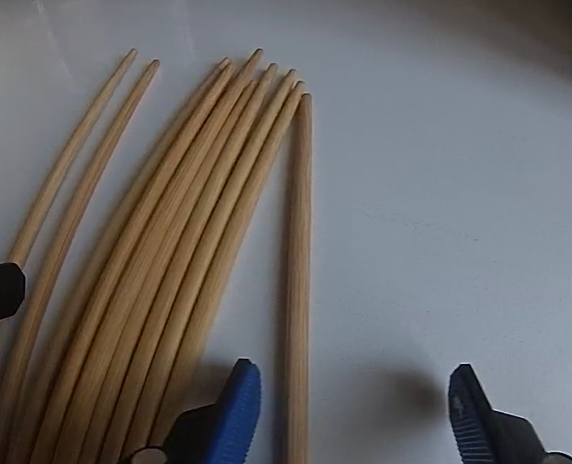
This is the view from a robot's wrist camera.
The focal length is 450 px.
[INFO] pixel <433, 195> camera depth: 15.7 centimeters
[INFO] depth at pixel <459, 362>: 12.2 centimeters
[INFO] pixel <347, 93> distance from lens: 19.2 centimeters
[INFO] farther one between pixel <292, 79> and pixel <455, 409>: Pixel <292, 79>
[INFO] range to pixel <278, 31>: 22.6 centimeters
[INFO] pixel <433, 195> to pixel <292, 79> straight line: 8.4 centimeters
